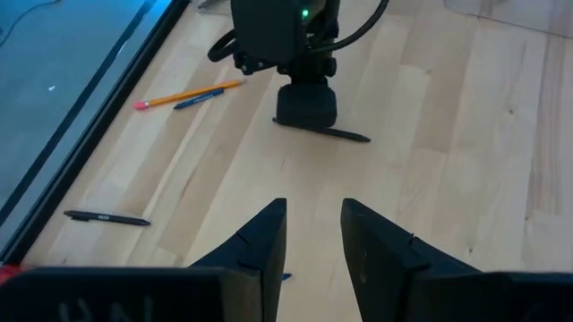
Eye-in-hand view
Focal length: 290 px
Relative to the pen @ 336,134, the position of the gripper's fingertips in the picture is lower.
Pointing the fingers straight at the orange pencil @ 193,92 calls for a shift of 174 millimeters left and 1 millimeter up.
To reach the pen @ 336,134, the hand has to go right.
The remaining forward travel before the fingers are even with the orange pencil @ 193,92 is 405 millimeters.
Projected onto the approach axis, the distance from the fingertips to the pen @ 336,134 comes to 309 millimeters.
